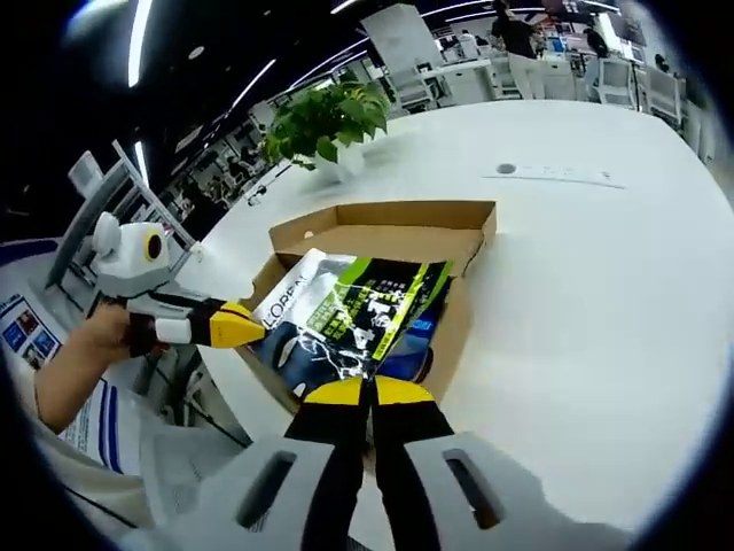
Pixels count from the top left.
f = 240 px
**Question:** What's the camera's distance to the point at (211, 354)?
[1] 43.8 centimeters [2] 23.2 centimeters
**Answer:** [1]

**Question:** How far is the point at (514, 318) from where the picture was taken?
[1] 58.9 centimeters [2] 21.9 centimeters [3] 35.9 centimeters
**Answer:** [2]

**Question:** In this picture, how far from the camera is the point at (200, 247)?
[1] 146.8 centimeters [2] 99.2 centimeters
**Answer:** [2]

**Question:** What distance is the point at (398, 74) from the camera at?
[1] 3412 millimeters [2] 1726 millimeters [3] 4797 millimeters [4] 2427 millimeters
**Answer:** [4]

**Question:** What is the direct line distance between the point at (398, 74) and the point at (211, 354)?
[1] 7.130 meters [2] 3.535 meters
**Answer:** [2]

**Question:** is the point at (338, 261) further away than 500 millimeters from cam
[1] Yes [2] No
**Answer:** [2]

